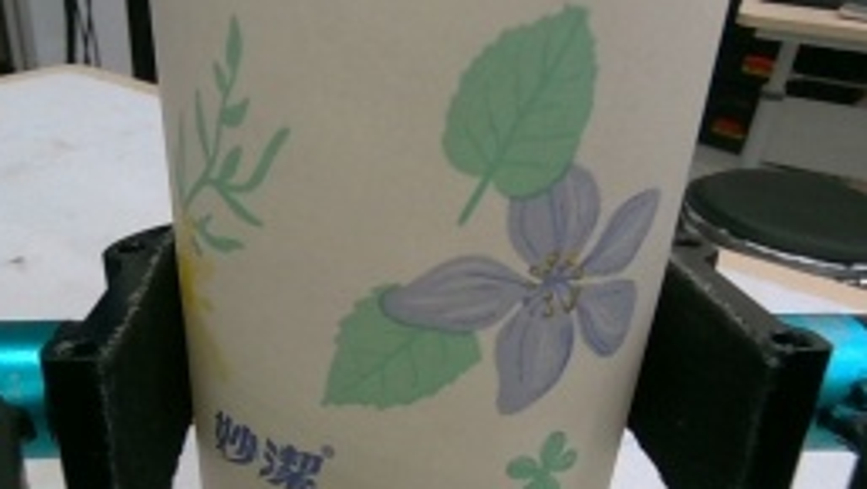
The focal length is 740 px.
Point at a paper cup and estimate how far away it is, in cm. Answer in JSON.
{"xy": [436, 69], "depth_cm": 6.5}
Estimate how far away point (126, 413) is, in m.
0.08
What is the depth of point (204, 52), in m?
0.07
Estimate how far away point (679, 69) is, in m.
0.07
